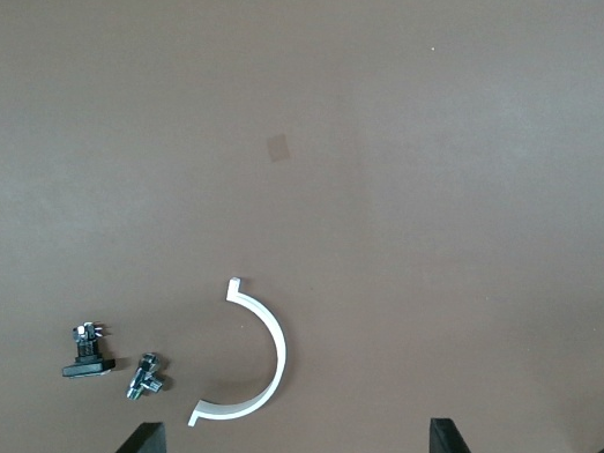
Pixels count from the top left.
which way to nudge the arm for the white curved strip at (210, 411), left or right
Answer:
Looks like left.
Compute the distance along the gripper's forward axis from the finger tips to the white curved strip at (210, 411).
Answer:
Roughly 373 mm.
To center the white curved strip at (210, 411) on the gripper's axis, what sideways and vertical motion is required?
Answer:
It's 135 mm left and 156 mm down.
